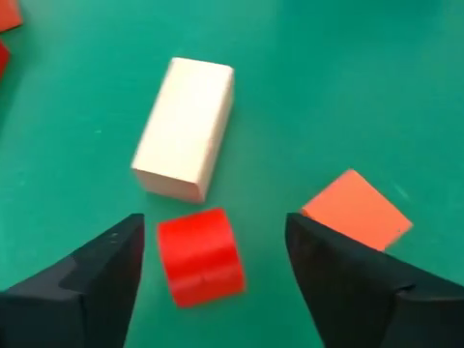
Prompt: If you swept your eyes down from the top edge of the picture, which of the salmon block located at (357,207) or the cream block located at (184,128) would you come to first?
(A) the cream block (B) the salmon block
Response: (A)

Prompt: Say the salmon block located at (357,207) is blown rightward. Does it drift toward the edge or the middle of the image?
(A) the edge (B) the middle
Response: (A)

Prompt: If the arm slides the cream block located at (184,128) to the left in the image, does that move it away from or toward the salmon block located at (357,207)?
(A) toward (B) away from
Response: (B)

